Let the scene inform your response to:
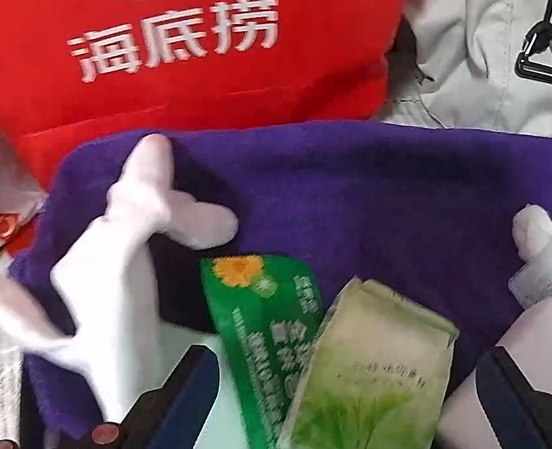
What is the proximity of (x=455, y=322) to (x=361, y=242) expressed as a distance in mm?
64

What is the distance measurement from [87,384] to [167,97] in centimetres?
14.0

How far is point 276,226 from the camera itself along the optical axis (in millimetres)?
209

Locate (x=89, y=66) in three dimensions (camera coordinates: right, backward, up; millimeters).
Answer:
(-92, -167, 75)

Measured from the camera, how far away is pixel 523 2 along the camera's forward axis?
17.6 cm

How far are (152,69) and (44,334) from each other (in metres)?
0.125

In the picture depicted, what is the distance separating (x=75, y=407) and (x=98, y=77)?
0.148 meters

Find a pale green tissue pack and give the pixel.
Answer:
[374,393]

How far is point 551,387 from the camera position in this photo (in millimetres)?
125

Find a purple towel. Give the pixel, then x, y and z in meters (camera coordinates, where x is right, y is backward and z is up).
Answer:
[387, 197], at (0.062, -0.216, 0.015)

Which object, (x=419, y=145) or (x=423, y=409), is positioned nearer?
(x=423, y=409)

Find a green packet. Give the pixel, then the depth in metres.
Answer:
(257, 315), 0.164 metres

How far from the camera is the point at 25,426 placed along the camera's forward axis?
12.8 cm

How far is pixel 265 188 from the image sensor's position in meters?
0.216

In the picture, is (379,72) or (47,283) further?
(379,72)

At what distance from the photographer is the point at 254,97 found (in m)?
0.202

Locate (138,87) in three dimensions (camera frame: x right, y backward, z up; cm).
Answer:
(-7.0, -18.4, 6.7)

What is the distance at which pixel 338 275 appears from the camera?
19.4cm

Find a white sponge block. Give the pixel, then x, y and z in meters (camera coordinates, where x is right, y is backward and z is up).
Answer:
[537,361], at (0.105, -0.131, -0.056)

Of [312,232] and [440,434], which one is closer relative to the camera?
[440,434]

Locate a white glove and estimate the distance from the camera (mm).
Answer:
(113, 263), 130 mm

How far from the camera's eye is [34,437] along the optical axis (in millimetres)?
130
